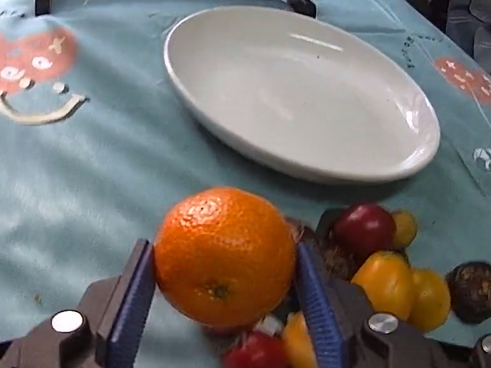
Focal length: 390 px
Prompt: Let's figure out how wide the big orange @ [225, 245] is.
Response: 0.041 metres

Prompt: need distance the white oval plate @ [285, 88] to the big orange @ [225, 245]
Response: Looks like 0.271 metres.

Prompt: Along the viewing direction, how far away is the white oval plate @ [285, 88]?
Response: I'd estimate 0.355 metres.

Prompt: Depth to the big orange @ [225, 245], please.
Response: The big orange @ [225, 245] sits about 0.104 metres away.

